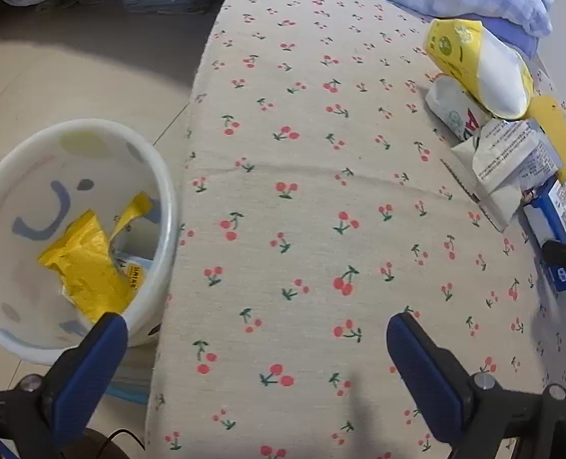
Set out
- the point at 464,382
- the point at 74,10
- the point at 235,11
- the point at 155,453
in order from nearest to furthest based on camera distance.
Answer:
1. the point at 464,382
2. the point at 155,453
3. the point at 235,11
4. the point at 74,10

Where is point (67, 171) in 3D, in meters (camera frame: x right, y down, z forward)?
(-0.198, -0.055, 0.236)

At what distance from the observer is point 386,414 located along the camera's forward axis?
0.150 m

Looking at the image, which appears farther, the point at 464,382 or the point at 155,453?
the point at 155,453

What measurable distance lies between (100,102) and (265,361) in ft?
2.206

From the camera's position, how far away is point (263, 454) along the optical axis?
135 mm

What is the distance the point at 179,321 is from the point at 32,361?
0.104m

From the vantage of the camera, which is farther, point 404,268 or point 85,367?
point 404,268

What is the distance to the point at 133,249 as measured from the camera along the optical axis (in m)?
0.348

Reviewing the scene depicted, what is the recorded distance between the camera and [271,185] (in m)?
0.196

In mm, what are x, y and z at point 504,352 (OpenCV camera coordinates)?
(166, 90, 174)

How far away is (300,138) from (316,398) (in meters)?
0.166

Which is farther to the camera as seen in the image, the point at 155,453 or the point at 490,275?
the point at 490,275

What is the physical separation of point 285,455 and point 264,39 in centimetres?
32.8

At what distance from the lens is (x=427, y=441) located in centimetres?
14.5

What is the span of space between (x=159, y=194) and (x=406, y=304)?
16.8 cm

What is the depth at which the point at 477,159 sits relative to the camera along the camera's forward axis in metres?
0.207

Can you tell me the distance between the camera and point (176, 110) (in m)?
0.587

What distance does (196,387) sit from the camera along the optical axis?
0.486 feet

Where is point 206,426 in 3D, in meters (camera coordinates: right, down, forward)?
(-0.039, 0.106, 0.140)

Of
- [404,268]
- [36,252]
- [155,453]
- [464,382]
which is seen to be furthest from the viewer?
[36,252]

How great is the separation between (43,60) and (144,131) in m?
0.500

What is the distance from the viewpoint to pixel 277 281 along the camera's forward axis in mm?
173
